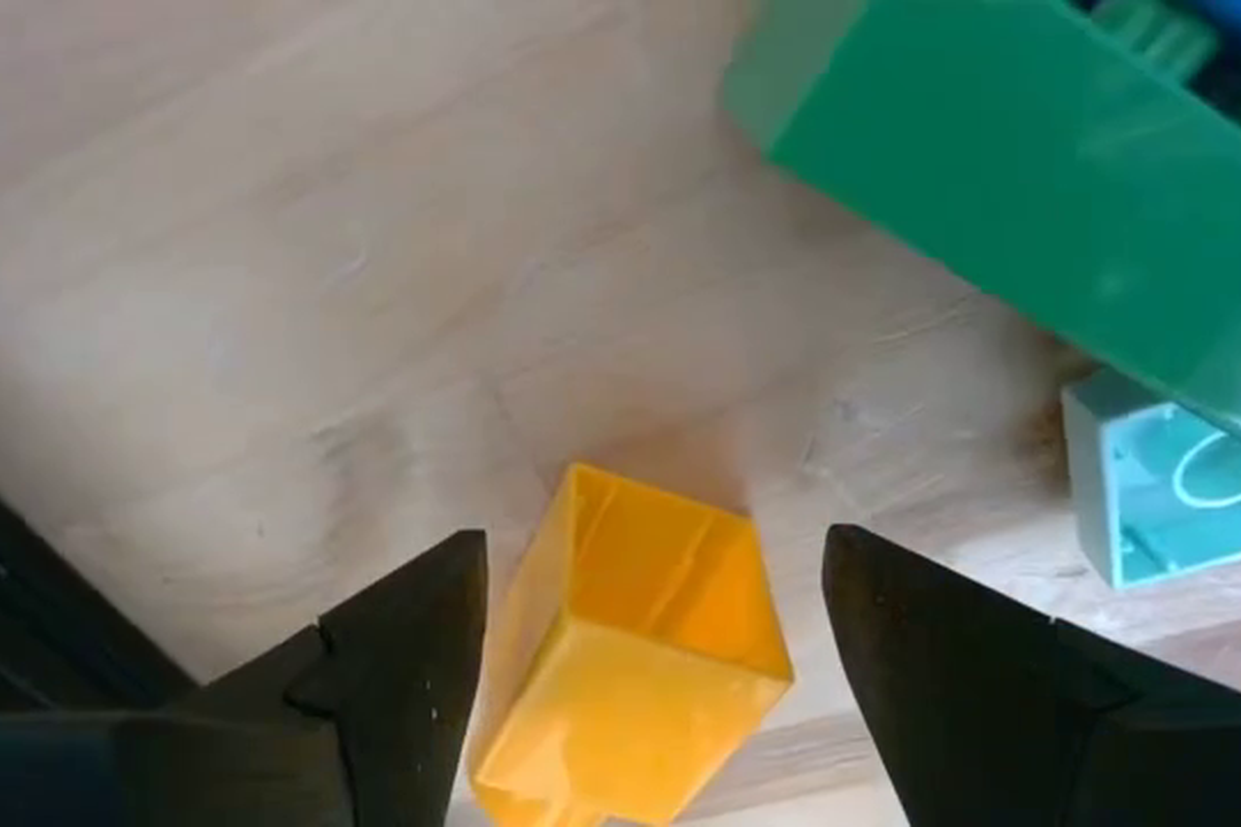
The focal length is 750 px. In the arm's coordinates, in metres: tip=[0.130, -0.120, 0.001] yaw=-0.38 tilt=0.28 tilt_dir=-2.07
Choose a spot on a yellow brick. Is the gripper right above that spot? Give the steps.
Yellow brick: at (633, 625)
Where the gripper would land: (651, 551)
Offset right in the picture ≈ -0.003 m
Offset up in the picture ≈ 0.013 m (measured parallel to the ground, though from here the point appears below the landing spot)
Picture right, in the arm's axes = (cos(yaw), sin(yaw)) = (cos(-0.38), sin(-0.38)) = (0.929, -0.371)
Picture up, in the arm's axes = (-sin(yaw), cos(yaw)) = (0.371, 0.929)
Move = offset right · picture right + offset up · picture up = -0.003 · (0.929, -0.371) + 0.013 · (0.371, 0.929) = (0.002, 0.013) m
New position = tip + move = (0.130, -0.120) + (0.002, 0.013) = (0.132, -0.107) m
Length of the move = √(0.002² + 0.013²) = 0.013 m
Lined up (within 0.02 m)? 0.013 < 0.02, so yes
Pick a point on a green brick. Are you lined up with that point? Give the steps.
Green brick: at (1037, 207)
Where the gripper would land: (651, 551)
Offset right in the picture ≈ 0.024 m
Offset up in the picture ≈ 0.060 m
Picture right, in the arm's axes = (cos(yaw), sin(yaw)) = (cos(-0.38), sin(-0.38)) = (0.929, -0.371)
Picture up, in the arm's axes = (-sin(yaw), cos(yaw)) = (0.371, 0.929)
Move = offset right · picture right + offset up · picture up = 0.024 · (0.929, -0.371) + 0.060 · (0.371, 0.929) = (0.045, 0.047) m
New position = tip + move = (0.130, -0.120) + (0.045, 0.047) = (0.175, -0.073) m
Length of the move = √(0.045² + 0.047²) = 0.065 m
Lined up (within 0.02 m)? 0.065 ≥ 0.02, so no
